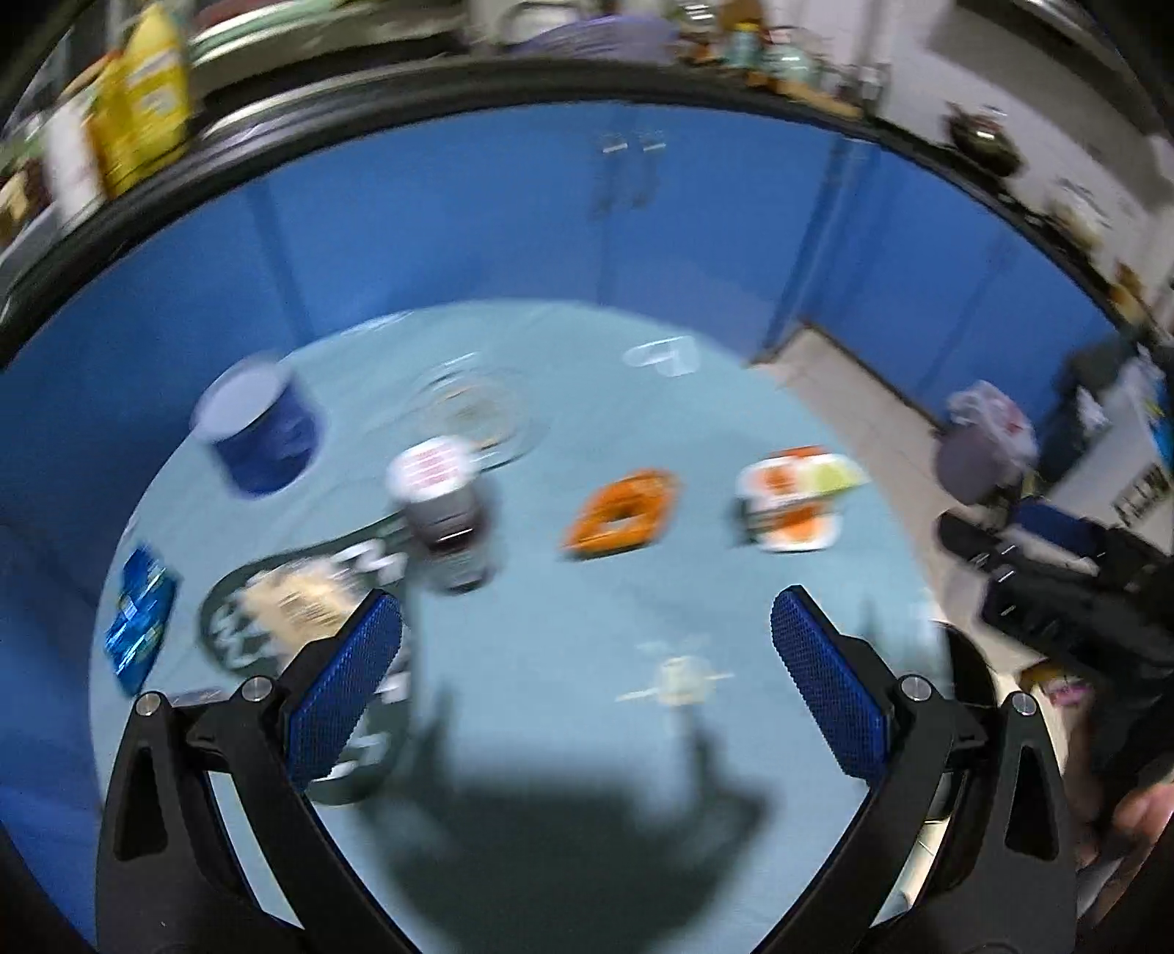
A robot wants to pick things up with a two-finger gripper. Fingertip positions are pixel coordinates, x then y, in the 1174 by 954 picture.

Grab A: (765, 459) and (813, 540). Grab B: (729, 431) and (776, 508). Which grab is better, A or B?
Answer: A

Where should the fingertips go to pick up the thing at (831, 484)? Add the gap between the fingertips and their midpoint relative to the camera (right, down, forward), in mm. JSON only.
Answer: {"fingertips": [[715, 503], [847, 503]], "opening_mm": 90, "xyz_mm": [115, 18, 241]}

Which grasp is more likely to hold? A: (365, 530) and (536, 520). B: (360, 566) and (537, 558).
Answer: A

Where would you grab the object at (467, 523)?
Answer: [[386, 539], [508, 496]]

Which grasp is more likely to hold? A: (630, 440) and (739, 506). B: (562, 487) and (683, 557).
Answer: B

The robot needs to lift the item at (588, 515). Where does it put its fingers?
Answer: [[568, 481], [685, 553]]

